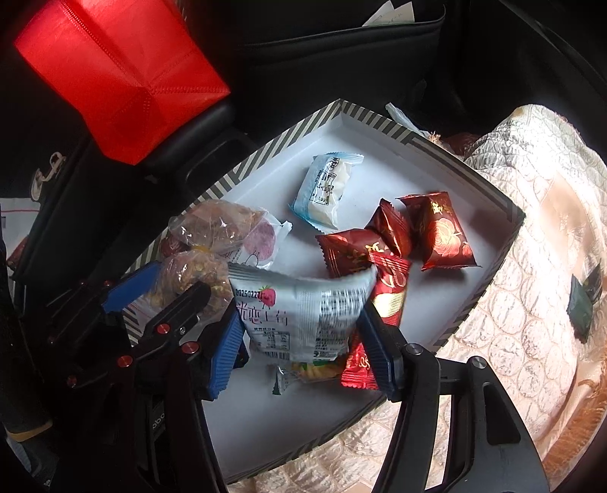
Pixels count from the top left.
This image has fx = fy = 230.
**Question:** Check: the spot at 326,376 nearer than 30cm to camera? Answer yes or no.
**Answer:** Yes

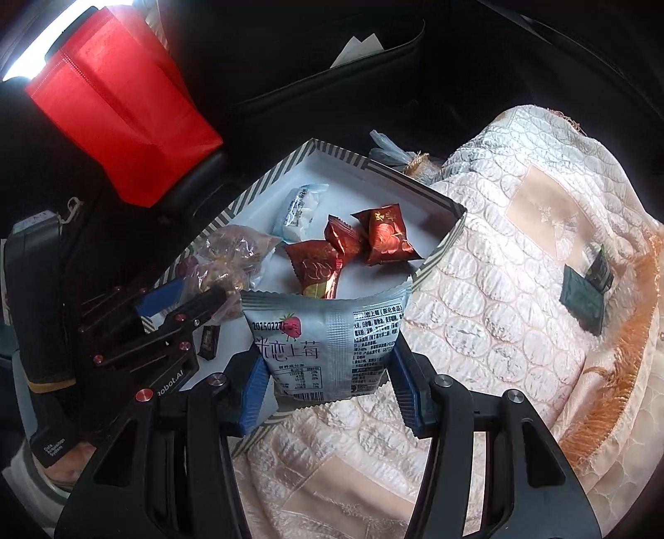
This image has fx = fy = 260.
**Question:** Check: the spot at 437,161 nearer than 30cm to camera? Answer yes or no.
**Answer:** No

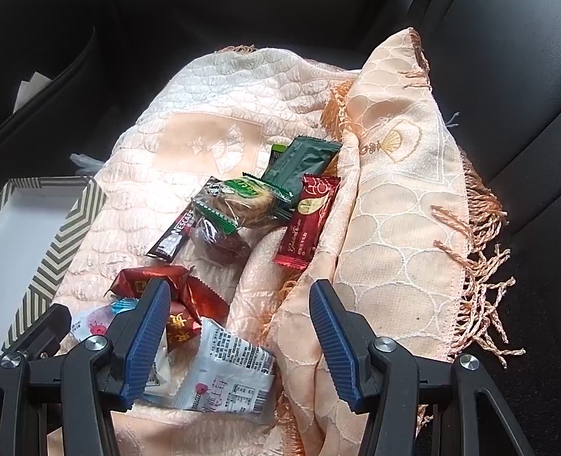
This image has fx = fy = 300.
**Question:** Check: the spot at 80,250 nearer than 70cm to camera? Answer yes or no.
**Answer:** Yes

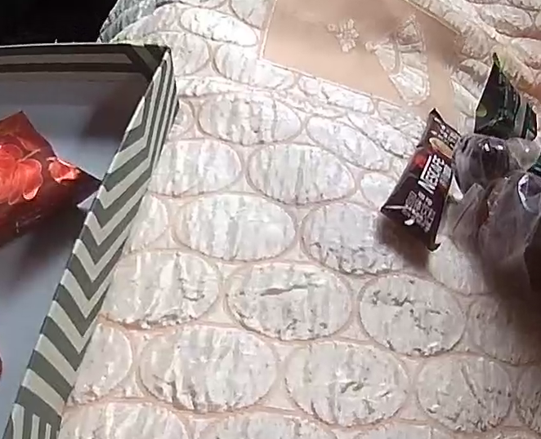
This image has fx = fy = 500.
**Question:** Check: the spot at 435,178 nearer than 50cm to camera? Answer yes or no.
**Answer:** Yes

